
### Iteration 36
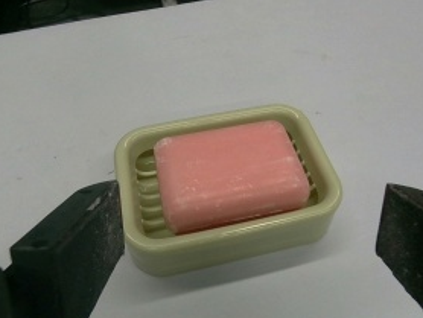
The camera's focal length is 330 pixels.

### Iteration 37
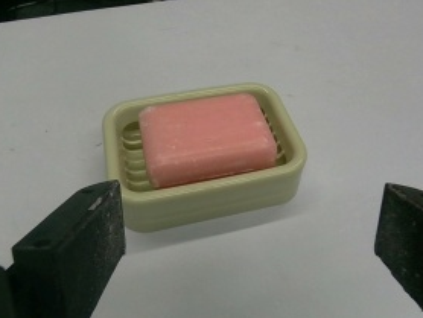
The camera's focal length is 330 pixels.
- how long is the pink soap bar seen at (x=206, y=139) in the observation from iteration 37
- 7.6 centimetres
